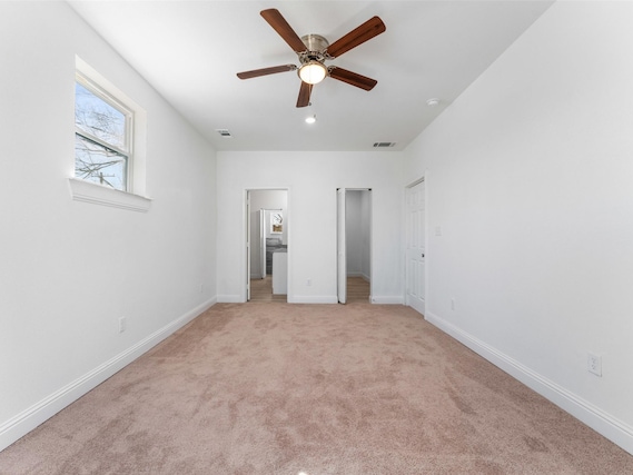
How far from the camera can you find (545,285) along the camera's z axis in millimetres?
1981

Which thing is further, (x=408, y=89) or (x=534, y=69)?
(x=408, y=89)

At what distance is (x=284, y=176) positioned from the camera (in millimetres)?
4865

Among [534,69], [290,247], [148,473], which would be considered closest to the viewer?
[148,473]

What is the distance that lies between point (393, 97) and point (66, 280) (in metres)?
3.28

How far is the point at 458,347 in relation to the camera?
2874 mm

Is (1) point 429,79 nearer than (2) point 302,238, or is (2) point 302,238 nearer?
(1) point 429,79

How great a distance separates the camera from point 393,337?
3.17m

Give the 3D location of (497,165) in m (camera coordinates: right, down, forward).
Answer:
(1.56, -0.62, 2.48)

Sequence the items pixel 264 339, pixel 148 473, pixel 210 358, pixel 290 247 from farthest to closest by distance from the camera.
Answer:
pixel 290 247, pixel 264 339, pixel 210 358, pixel 148 473

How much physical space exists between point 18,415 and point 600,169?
347 cm

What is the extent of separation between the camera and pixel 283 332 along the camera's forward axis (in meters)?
3.33

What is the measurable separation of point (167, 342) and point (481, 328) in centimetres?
314

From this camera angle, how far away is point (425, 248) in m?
3.92

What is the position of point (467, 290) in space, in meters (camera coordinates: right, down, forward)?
(1.55, 0.55, 2.94)

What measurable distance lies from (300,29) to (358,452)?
268cm

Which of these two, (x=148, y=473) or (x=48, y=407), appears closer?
(x=148, y=473)

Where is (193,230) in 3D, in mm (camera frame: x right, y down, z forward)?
(-1712, -92, 3857)

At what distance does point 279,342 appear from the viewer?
301 cm

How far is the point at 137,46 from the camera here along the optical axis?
2.18m

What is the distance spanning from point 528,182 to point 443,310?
72.7 inches

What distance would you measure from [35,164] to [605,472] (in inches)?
131

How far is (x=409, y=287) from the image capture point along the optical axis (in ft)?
15.3
